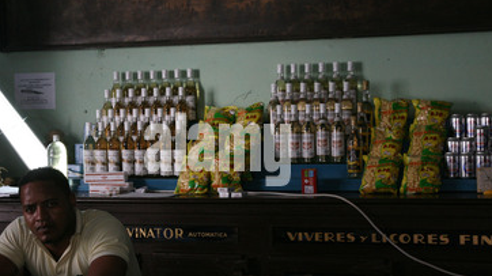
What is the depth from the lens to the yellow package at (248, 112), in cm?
386.8
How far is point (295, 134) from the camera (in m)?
3.768
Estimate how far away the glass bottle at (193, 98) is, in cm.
402.3
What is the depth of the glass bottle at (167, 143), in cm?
397.7
